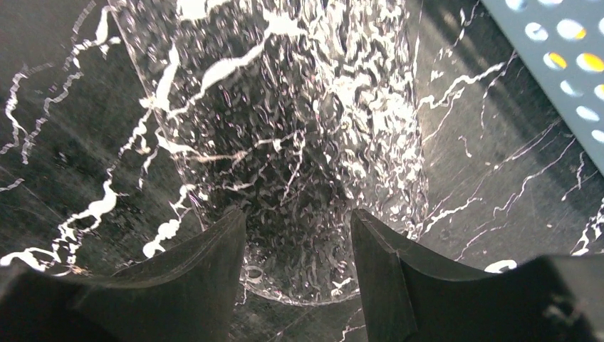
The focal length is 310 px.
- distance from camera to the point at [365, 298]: 118 millimetres
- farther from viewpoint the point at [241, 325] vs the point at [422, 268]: The point at [241, 325]
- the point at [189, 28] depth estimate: 130 millimetres
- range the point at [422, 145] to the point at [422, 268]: 95 millimetres
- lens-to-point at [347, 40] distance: 136 millimetres
